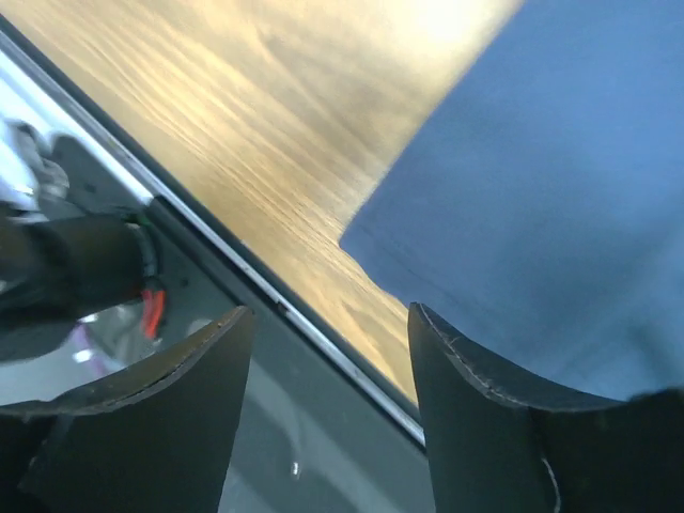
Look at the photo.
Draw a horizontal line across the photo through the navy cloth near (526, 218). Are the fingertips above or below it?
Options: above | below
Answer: below
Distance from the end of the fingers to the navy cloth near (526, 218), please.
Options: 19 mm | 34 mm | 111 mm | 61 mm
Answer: 111 mm
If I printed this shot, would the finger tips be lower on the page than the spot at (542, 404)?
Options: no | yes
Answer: no
